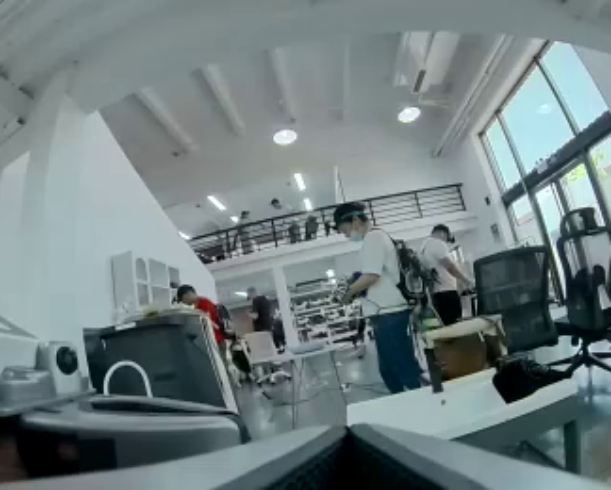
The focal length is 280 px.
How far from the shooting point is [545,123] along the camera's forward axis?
12.887ft

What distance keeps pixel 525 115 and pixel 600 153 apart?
1921mm

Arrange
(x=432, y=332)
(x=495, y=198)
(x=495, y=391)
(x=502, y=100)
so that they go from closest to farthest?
(x=495, y=391) → (x=432, y=332) → (x=502, y=100) → (x=495, y=198)

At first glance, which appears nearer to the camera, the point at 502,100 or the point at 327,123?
the point at 502,100

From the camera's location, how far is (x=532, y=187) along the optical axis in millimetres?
4559

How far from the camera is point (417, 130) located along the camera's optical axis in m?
6.739

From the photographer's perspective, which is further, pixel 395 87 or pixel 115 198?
pixel 395 87

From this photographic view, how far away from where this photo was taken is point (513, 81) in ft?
14.302

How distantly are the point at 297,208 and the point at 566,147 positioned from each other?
5.690 metres

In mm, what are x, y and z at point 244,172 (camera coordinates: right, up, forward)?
(-1467, 1733, 6814)

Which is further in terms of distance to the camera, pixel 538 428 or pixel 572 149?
pixel 572 149

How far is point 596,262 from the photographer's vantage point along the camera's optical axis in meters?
1.280

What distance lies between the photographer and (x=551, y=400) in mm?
536

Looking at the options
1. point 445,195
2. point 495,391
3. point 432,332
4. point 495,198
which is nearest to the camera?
point 495,391

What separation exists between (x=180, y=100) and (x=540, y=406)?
270.79 inches

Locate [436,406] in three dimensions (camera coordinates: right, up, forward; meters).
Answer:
(0.450, -0.562, 0.822)

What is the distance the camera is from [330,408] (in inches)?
95.46

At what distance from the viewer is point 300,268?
21.099ft

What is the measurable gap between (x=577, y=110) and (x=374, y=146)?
445.7 cm

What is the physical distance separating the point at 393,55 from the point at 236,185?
4.388 m

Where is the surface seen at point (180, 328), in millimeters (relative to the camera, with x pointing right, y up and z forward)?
(-711, -450, 1507)

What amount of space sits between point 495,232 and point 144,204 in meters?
6.831

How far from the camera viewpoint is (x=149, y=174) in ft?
22.230
